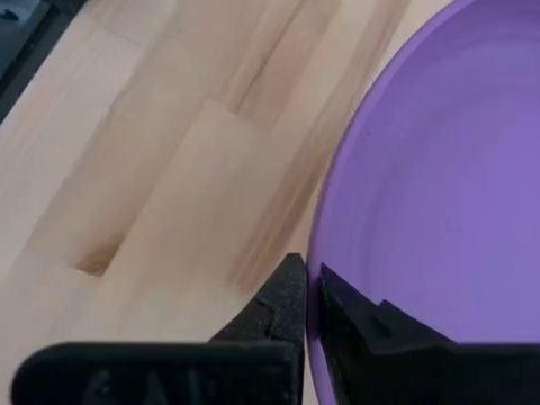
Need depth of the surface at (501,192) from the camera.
13.5 centimetres

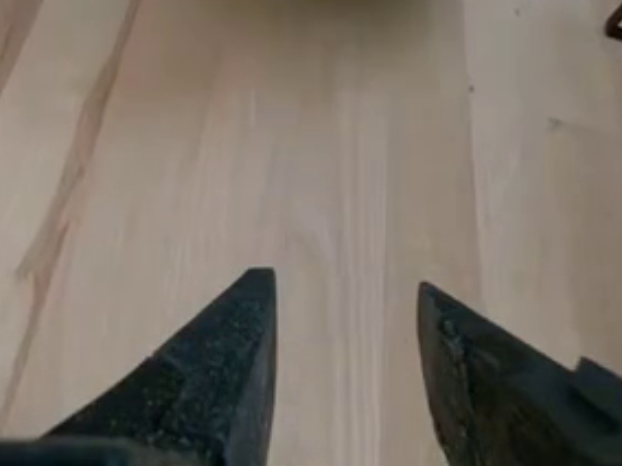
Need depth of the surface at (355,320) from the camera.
30.9 centimetres

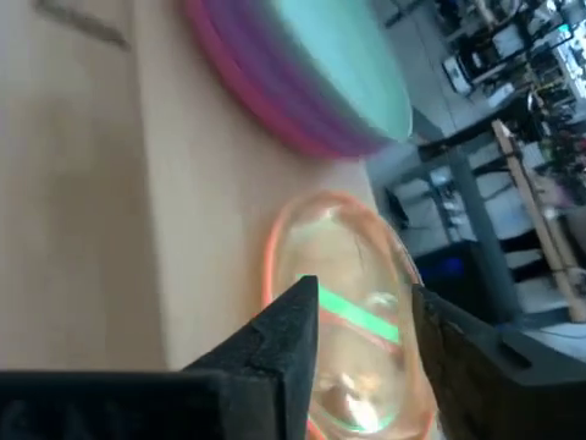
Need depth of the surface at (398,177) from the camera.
302.9 centimetres

